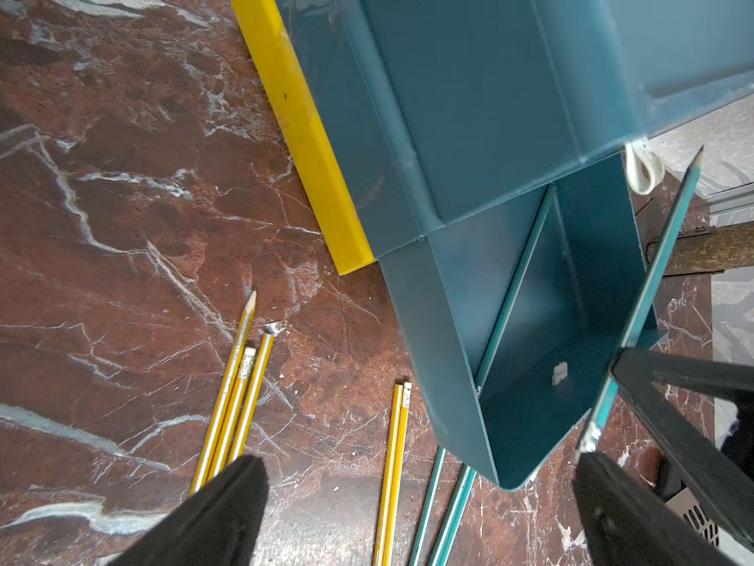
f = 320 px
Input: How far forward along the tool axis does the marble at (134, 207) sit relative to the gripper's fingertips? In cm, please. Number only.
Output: 14.2
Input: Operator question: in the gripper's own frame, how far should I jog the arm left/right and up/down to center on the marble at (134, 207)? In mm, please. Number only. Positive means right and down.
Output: (-181, -38)
